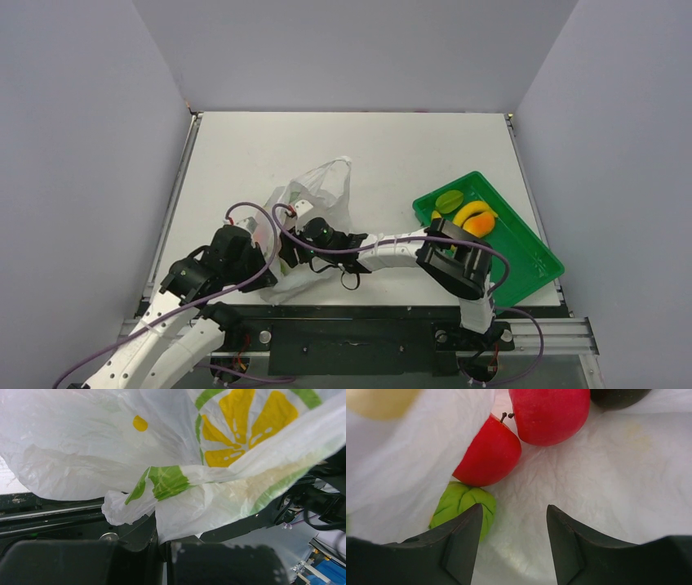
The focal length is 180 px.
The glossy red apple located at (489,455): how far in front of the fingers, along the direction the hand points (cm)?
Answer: about 4.4 centimeters
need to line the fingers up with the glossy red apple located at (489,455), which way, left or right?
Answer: left
